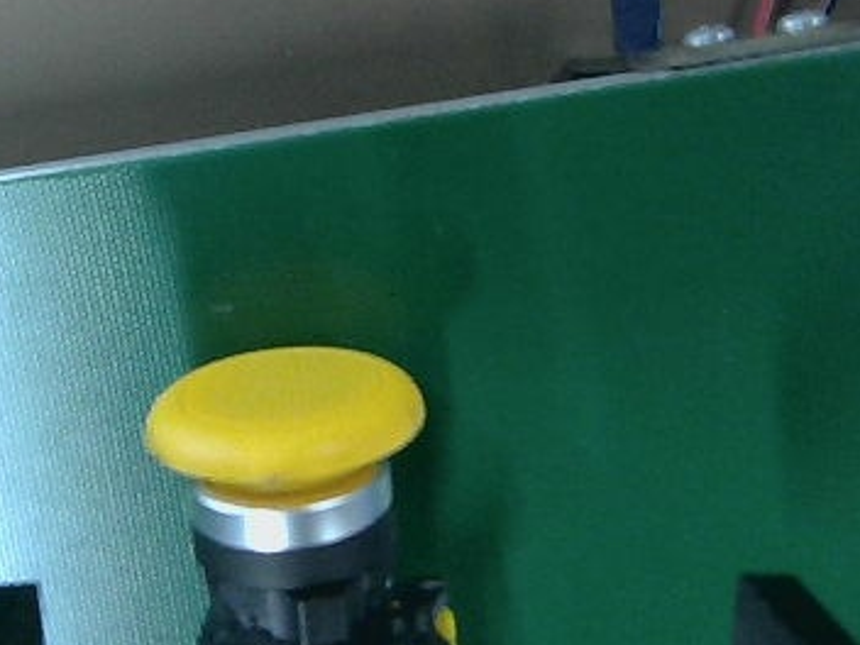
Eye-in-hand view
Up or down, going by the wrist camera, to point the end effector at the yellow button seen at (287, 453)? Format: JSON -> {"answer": "up"}
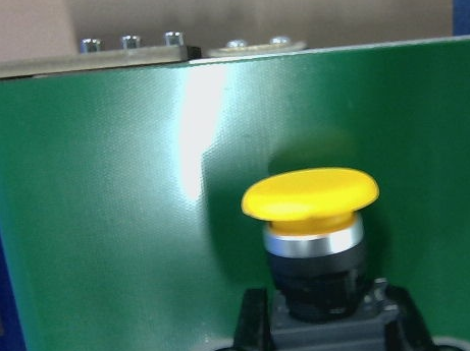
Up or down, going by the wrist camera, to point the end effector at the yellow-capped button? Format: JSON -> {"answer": "up"}
